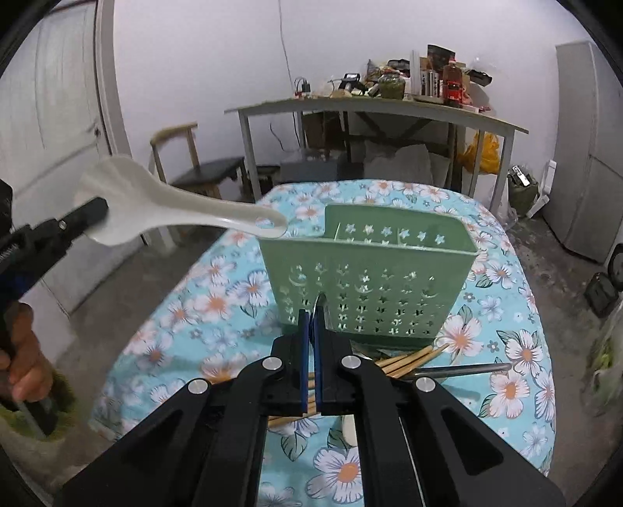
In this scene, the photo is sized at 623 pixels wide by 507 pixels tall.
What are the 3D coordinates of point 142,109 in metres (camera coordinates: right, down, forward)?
(-0.923, -0.827, 0.898)

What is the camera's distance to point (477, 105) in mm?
1284

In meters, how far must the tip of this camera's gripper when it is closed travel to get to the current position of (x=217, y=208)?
0.093

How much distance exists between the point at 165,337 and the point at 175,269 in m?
1.083

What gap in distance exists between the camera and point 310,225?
46.4 centimetres

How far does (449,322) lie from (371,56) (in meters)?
2.143

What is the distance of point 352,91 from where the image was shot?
1.089 metres

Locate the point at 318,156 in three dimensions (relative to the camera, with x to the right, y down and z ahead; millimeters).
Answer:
(53, -534, 1186)

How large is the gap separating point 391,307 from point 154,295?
1221mm

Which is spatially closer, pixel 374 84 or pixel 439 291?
pixel 439 291

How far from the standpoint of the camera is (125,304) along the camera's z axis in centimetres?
100.9

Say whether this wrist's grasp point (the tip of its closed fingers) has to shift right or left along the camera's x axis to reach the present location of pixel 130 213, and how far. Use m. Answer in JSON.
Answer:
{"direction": "left", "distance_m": 0.129}

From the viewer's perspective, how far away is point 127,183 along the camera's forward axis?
13.2 cm

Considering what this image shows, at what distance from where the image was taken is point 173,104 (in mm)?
1055

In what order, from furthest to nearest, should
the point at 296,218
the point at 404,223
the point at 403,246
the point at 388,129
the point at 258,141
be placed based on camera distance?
the point at 258,141, the point at 388,129, the point at 296,218, the point at 404,223, the point at 403,246

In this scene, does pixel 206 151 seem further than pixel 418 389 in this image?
Yes

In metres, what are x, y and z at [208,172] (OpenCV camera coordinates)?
(-0.539, -0.457, 1.161)

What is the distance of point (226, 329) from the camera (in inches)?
11.41

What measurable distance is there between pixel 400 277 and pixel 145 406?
321 millimetres

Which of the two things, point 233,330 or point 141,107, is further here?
point 141,107

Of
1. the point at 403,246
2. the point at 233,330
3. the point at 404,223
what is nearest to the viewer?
the point at 403,246

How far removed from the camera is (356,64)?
60.53 inches

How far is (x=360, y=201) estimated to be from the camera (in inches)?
20.39

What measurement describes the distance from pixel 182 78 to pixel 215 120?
0.417 m

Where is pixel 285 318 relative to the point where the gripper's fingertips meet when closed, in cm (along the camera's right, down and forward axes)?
(-2.7, 3.2, 13.8)

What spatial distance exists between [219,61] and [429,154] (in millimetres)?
1567

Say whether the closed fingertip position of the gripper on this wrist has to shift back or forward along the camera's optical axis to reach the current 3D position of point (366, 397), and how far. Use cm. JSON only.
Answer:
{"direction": "back", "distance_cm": 6.9}
